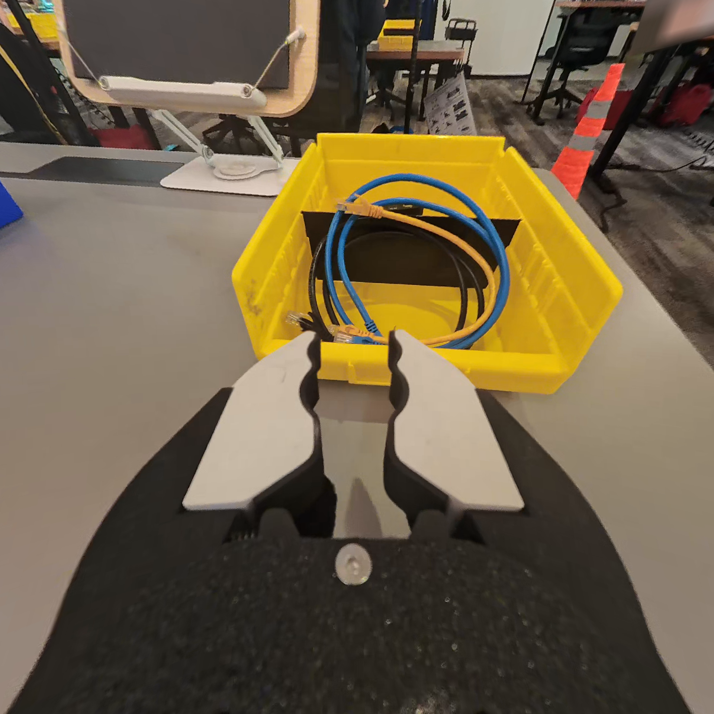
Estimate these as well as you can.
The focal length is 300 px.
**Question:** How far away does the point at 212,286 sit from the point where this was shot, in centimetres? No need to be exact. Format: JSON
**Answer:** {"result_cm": 33}

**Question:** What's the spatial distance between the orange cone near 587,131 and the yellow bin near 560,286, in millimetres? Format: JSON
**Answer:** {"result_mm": 1752}

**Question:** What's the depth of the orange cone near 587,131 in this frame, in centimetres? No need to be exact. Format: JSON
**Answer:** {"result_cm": 135}

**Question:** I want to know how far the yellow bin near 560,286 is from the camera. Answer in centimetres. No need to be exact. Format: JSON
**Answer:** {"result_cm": 20}

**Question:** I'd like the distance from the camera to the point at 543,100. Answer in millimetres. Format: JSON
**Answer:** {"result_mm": 3256}

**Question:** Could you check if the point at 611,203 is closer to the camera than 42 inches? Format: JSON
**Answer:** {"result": false}

